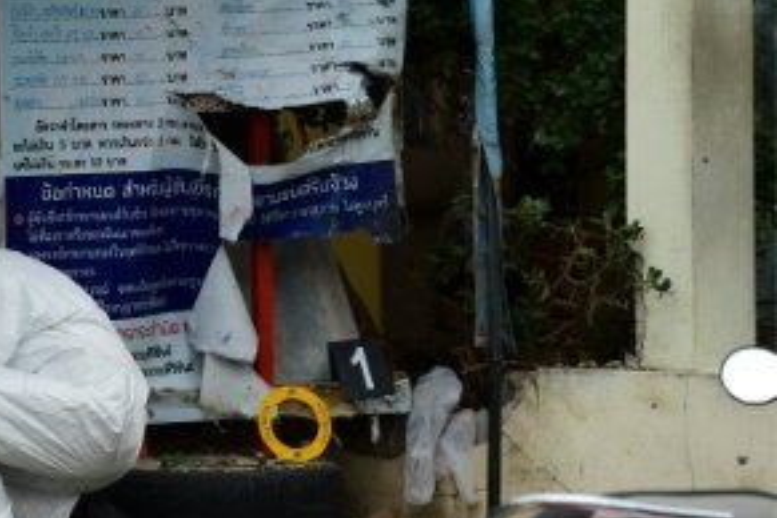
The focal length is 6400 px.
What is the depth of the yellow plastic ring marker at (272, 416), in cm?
2025.0
